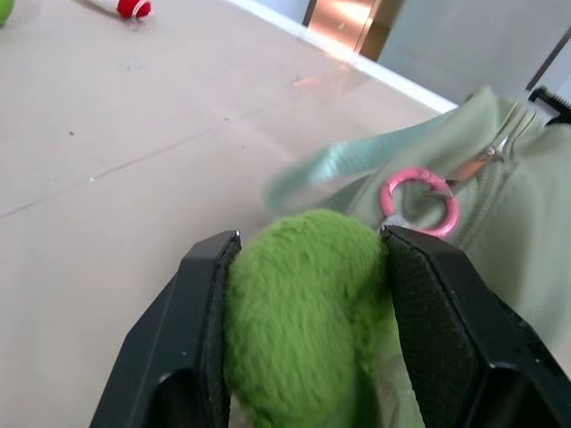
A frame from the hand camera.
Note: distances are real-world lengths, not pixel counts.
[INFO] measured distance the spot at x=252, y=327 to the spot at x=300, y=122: 43.0 cm
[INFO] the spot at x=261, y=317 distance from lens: 7.3 cm
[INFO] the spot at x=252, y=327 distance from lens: 7.2 cm
